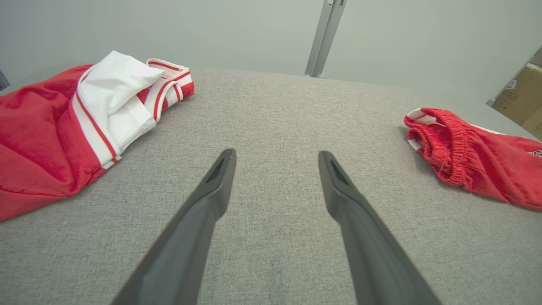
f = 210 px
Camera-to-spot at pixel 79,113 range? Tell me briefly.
Roughly 18.3 centimetres.

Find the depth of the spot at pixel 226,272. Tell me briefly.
14.6 centimetres from the camera.

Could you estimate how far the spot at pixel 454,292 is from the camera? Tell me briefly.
Maybe 16.3 centimetres.

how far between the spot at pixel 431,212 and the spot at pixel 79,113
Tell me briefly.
It comes to 36.3 centimetres.

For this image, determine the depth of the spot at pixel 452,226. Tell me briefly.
About 20.3 centimetres from the camera.

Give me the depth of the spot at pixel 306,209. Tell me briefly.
19.0 centimetres.

